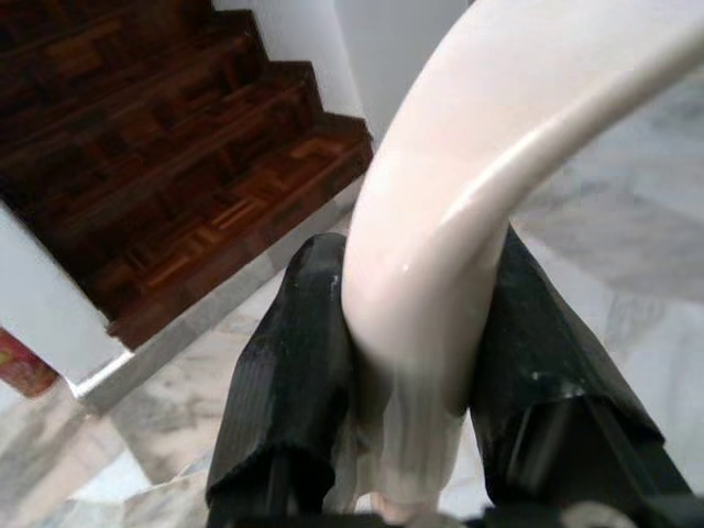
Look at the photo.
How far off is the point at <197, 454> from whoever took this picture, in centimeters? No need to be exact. 90
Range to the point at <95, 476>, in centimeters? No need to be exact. 93
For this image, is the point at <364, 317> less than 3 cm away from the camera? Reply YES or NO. NO.
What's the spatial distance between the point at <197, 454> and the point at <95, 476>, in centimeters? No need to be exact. 23
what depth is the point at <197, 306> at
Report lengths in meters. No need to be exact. 1.12
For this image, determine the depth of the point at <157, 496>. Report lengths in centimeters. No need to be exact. 86
